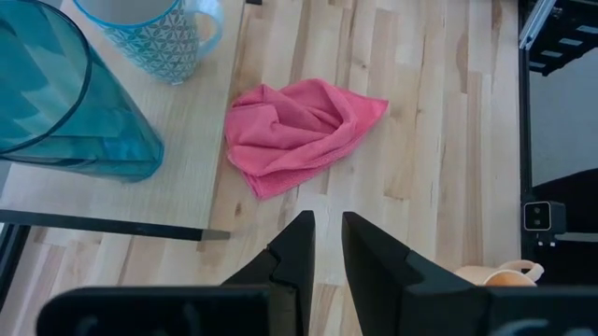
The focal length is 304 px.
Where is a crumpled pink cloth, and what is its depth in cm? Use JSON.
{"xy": [299, 135], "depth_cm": 45.0}
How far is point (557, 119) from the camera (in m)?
0.54
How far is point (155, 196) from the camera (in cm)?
29.8
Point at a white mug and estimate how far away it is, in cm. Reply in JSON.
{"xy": [153, 37], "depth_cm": 24.2}
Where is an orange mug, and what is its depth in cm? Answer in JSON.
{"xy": [506, 274], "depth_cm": 37.9}
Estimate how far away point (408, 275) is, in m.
0.06
